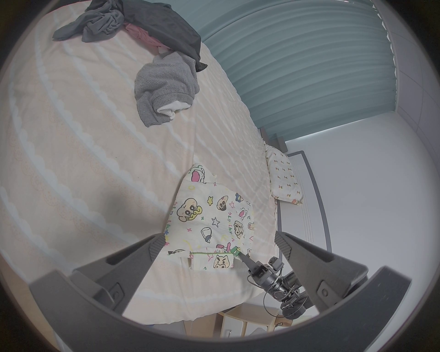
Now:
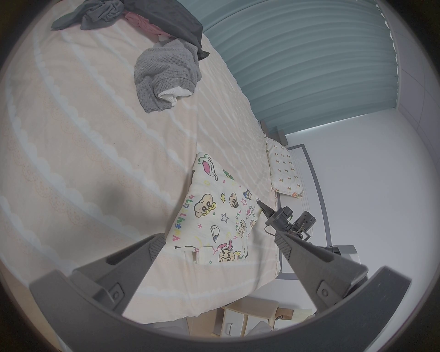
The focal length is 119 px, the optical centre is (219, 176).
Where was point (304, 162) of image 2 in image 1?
[304, 169]
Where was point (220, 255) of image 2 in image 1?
[215, 262]
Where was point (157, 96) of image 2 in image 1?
[156, 111]
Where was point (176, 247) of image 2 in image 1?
[170, 253]
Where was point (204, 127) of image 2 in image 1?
[202, 138]
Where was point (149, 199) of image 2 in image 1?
[148, 208]
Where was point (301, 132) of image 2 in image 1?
[300, 138]
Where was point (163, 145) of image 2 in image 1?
[161, 157]
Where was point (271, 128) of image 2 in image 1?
[270, 135]
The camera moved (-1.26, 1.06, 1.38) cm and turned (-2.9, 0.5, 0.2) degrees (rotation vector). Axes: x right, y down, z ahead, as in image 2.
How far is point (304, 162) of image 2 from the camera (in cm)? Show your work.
In image 1: (304, 169)
Lens distortion: too large to triangulate
Depth ≈ 120.6 cm
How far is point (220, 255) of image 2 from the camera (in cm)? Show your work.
In image 1: (215, 262)
Lens distortion: too large to triangulate
Depth ≈ 24.5 cm
